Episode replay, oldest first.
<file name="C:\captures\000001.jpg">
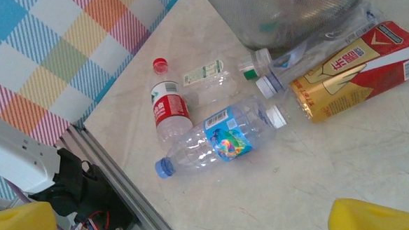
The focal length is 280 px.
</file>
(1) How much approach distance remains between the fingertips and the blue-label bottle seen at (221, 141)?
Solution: approximately 9.9in
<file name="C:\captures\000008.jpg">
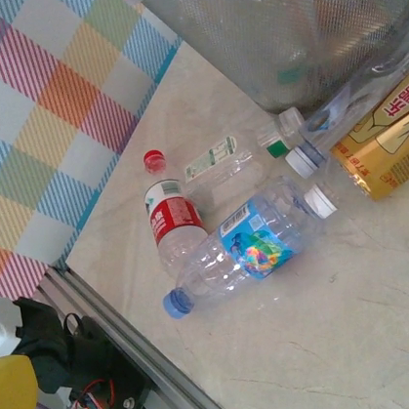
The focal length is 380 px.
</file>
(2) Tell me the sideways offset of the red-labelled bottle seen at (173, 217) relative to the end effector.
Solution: left by 2.3in
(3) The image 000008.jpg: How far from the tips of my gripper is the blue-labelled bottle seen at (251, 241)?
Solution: approximately 10.4in
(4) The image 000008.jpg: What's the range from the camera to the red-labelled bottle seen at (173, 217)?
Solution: approximately 17.9in
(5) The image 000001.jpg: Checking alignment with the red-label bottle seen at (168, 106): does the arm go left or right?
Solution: left
